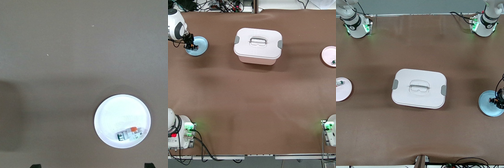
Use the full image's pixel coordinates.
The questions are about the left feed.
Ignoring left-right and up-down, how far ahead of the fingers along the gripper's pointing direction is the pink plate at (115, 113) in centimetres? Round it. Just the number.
41
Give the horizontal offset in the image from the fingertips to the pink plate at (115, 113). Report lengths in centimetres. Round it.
5 to the right
